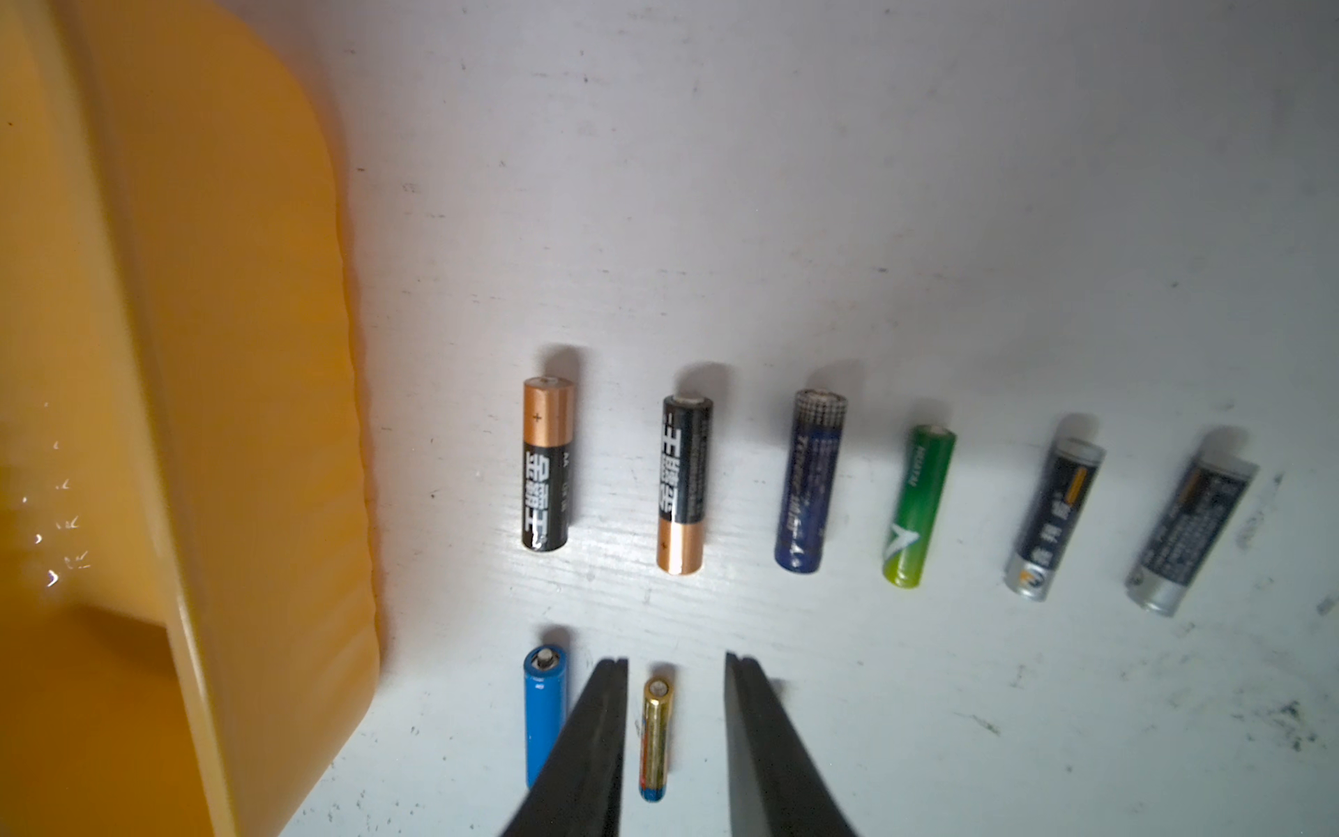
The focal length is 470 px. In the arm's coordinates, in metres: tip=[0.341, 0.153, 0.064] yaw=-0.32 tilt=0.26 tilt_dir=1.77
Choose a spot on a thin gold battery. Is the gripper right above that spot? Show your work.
Thin gold battery: at (657, 732)
Where the gripper would land: (689, 569)
Error right in the picture ~ -0.010 m
Error up in the picture ~ -0.059 m
Picture right, in the arm's axes = (cos(yaw), sin(yaw)) = (cos(-0.32), sin(-0.32)) = (0.949, -0.315)
Picture up, in the arm's axes = (-sin(yaw), cos(yaw)) = (0.315, 0.949)
Move = error right * picture right + error up * picture up = -0.010 * (0.949, -0.315) + (-0.059) * (0.315, 0.949) = (-0.028, -0.053) m
Target = tip + move = (0.341, 0.153) + (-0.028, -0.053) = (0.313, 0.100) m
Length of the move = sqrt((-0.028)**2 + (-0.053)**2) = 0.060 m
Lined up (within 0.02 m)? 0.060 >= 0.02, so no
